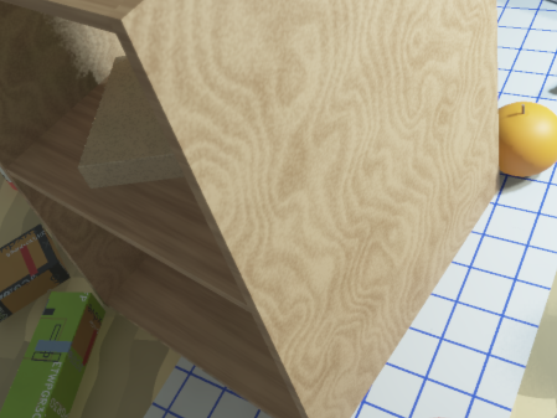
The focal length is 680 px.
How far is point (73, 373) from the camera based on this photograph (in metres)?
0.599

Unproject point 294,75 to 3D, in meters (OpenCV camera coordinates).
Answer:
(0.008, -0.064, 0.323)

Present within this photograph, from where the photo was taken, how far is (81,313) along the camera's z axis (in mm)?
615

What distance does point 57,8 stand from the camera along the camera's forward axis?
25.2cm

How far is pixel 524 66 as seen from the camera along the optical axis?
2.422 feet

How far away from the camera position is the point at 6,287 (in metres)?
0.667

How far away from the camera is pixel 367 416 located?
53.6cm

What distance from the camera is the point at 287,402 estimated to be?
0.548 metres

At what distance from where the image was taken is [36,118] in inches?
20.20

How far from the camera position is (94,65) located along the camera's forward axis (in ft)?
1.771

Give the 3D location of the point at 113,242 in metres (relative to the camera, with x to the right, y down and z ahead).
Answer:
(-0.156, 0.032, 0.631)
